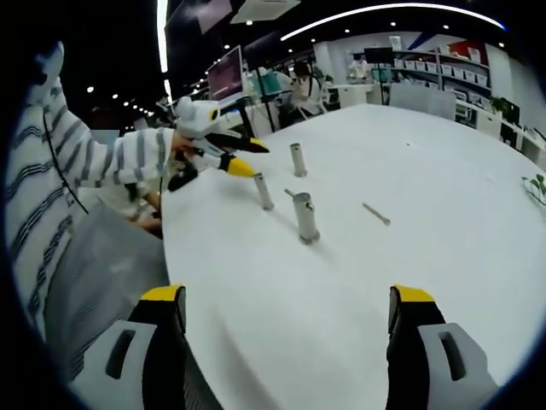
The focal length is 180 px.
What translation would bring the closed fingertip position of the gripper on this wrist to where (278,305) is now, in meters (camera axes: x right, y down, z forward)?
(-0.007, 0.038, 0.043)

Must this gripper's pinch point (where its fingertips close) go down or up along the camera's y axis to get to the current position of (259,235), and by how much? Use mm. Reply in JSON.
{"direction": "up", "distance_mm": 24}

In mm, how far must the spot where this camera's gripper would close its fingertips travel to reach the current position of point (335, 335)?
69

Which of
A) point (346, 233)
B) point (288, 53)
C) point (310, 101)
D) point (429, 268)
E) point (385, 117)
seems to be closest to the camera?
point (429, 268)

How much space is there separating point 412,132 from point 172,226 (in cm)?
72.3

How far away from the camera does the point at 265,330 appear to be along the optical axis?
0.149 meters

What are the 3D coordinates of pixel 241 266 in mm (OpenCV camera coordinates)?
(-52, 74, 219)

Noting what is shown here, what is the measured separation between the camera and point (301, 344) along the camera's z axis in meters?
0.130

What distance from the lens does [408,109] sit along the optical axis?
70.9 cm

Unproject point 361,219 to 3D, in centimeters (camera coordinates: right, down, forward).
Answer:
(10.9, 1.5, 23.0)

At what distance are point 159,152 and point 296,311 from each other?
360mm

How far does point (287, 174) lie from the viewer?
0.375 m

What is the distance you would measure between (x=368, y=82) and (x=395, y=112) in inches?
149.37

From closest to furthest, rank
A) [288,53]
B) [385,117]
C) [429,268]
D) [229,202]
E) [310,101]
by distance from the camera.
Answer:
[429,268] → [229,202] → [385,117] → [310,101] → [288,53]

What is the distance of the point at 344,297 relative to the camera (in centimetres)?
15.7

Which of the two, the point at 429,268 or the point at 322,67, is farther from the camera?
the point at 322,67

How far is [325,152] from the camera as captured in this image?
1.390 ft

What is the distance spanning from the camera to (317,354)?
11.8 cm

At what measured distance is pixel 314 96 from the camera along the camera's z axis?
1.980 m

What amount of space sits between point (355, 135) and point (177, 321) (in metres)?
0.568

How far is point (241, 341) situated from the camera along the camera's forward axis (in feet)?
0.466

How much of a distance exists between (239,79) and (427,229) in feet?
2.574

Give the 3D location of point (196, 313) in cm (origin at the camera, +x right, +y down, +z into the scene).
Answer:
(-10.2, 12.6, 17.3)

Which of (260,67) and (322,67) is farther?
(322,67)

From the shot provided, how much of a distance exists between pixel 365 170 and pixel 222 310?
33.3 centimetres

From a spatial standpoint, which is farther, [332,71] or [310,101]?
[332,71]

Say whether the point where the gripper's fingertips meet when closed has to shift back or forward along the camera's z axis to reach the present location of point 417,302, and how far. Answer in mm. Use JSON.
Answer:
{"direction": "back", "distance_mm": 58}
